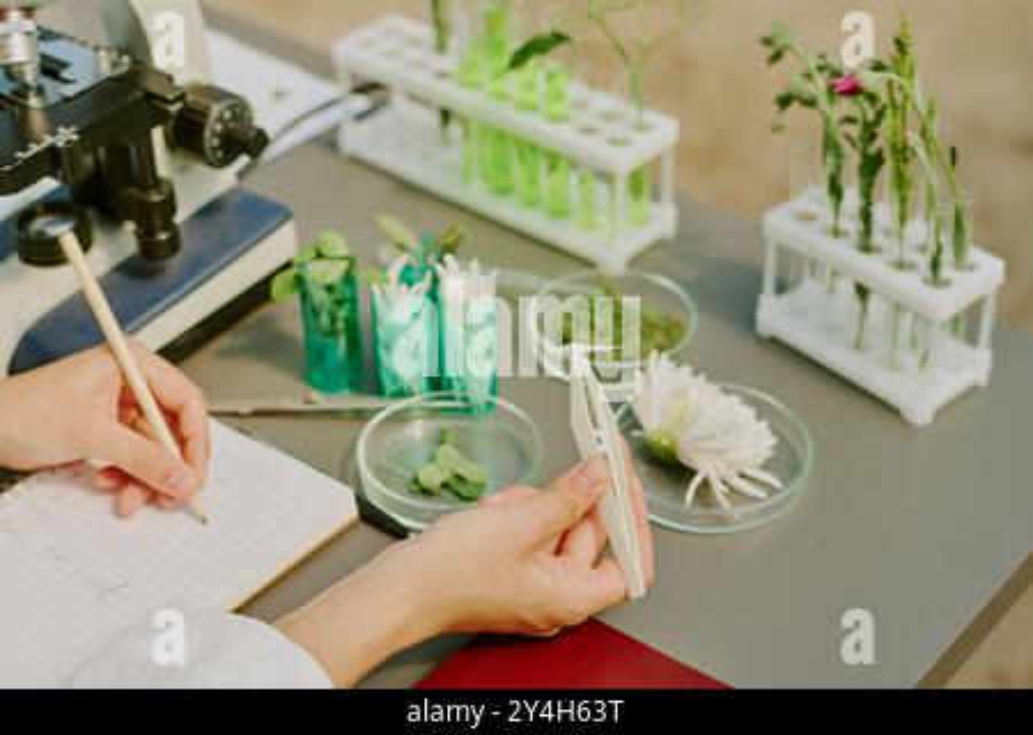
Distance (the green plant sprout near (866,173), the petri dish near (705,504)) ... 0.21m
pixel (515,375) depth from viewpoint ... 1.32m
depth reading for the petri dish near (705,504) ... 1.22m
